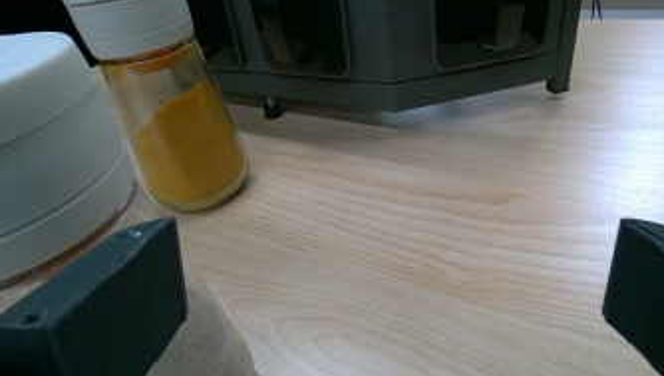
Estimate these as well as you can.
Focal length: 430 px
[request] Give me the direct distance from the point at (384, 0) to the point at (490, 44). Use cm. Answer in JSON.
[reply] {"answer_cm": 6.4}
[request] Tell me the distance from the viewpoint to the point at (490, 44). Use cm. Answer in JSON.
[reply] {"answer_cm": 23.3}
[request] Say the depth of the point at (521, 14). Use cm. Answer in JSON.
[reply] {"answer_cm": 21.9}
